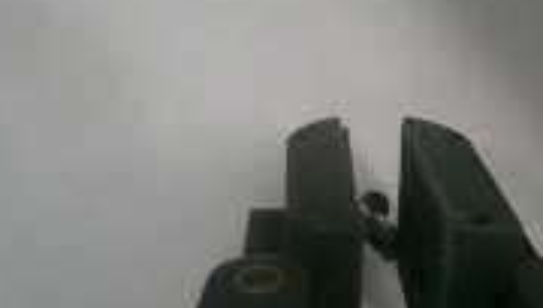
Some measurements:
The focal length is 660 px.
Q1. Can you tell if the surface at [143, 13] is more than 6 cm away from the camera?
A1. yep

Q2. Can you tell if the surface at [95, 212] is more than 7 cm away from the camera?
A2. yep

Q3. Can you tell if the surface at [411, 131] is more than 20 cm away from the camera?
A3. nope

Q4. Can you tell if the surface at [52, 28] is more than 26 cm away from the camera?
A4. nope

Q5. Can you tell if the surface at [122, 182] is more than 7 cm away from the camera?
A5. yep

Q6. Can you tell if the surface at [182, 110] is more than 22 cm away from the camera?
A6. nope

